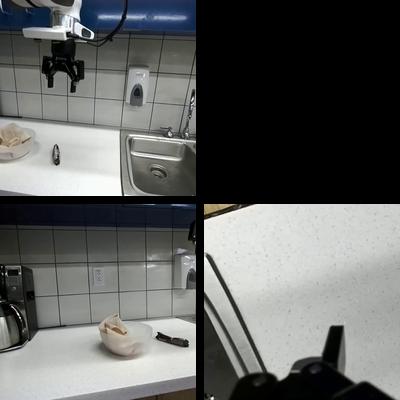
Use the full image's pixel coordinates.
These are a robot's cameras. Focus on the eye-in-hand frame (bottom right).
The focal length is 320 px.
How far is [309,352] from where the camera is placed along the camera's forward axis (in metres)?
0.54

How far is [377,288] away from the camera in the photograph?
1.608 ft

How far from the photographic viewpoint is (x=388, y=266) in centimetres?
47.7

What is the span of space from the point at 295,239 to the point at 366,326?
17.8cm

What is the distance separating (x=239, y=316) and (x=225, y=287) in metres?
0.05

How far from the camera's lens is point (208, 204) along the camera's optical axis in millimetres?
1511

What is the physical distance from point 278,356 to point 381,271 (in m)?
0.22

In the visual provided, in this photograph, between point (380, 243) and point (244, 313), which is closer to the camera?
point (380, 243)

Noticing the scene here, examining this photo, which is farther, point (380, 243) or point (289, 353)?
point (289, 353)

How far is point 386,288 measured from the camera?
1.600 feet

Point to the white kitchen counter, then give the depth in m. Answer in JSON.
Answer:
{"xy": [333, 287], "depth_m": 0.499}

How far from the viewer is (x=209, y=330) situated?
1.867 feet

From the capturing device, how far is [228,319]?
0.53m

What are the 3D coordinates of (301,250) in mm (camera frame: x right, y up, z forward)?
(0, 78, 487)

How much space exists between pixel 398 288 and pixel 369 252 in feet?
0.25

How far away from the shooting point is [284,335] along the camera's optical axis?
1.759ft

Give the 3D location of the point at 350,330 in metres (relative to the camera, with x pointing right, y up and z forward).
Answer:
(0.080, -0.048, 0.519)
